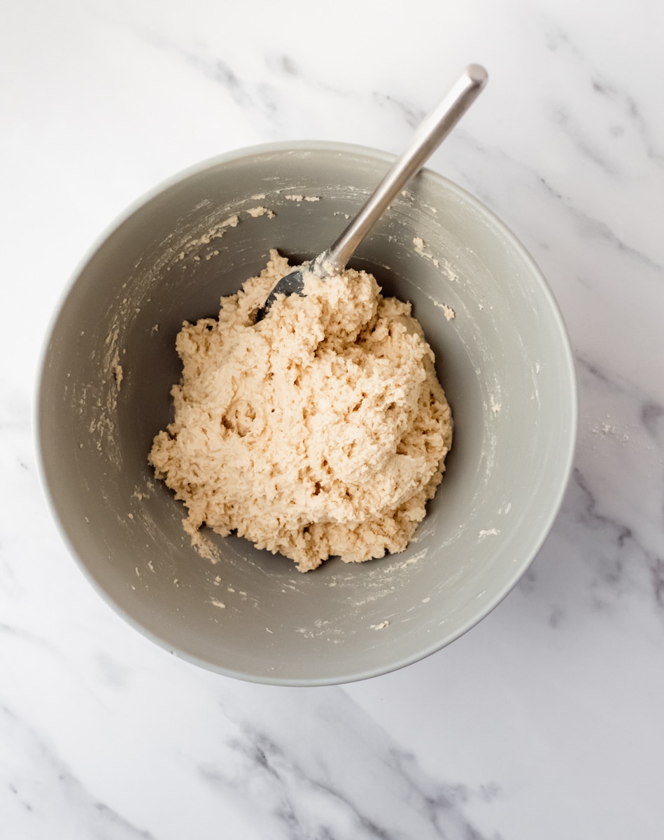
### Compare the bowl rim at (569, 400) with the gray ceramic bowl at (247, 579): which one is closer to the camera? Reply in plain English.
The bowl rim.

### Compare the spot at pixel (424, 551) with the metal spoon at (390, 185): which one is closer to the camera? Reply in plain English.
The metal spoon at (390, 185).

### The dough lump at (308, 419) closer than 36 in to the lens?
yes

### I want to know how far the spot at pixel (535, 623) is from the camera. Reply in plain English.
It's about 19.1 in away.

